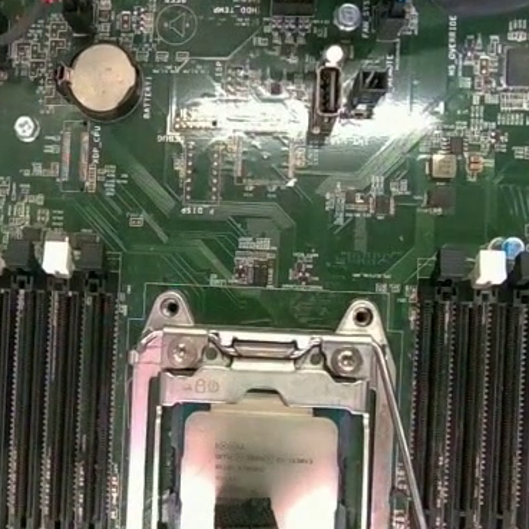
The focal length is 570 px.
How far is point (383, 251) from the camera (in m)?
0.164
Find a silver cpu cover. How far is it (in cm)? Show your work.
Position in the image: (238, 412)
Edge pixels: (129, 435), (393, 444)
Apparent size = √((393 - 129)² + (444 - 435)²) = 264 px
Physical size ≈ 7.6 cm
Distance from the camera = focal length · physical size / apparent size = 570 · 7.6 / 264 = 16.4 cm
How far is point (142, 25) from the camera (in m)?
0.171
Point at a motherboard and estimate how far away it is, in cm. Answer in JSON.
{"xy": [376, 184], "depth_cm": 16.5}
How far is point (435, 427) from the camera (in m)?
0.160
